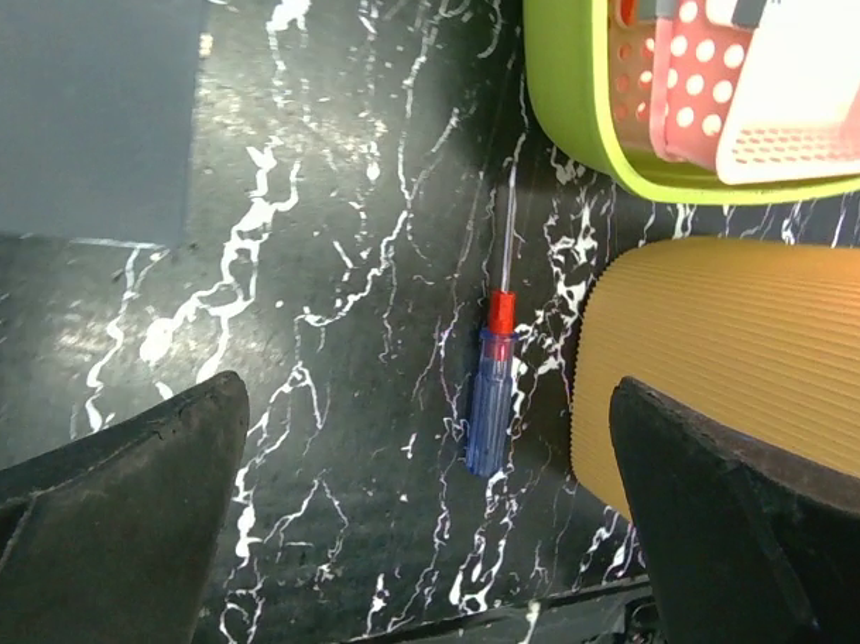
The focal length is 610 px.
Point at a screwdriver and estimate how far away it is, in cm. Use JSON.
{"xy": [494, 369], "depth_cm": 37.1}
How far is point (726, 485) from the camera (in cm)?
9.0
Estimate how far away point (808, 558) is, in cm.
7.0
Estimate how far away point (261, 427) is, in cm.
31.3
